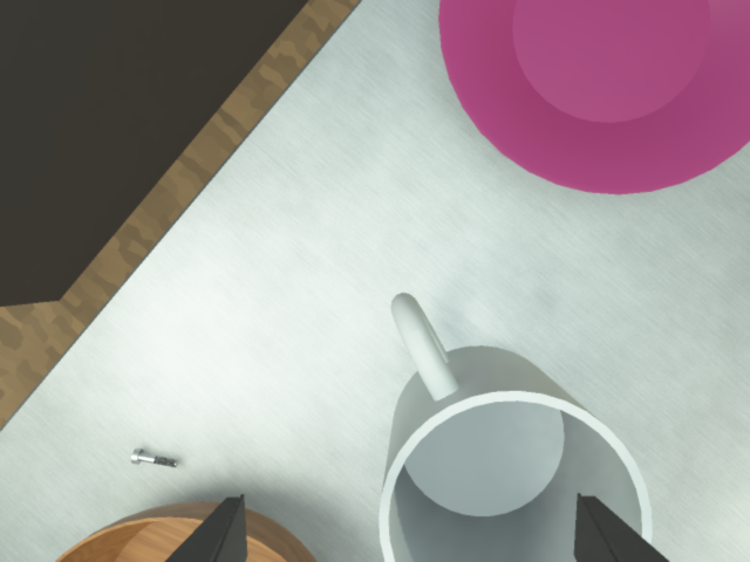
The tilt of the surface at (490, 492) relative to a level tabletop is 0°.
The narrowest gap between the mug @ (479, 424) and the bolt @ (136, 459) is 10.5cm.
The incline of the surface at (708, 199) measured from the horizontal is 0°.
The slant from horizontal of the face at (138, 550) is 0°.
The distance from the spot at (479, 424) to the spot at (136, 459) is 16.6cm.
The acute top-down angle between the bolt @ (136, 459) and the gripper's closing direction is 10°.
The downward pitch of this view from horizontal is 86°.
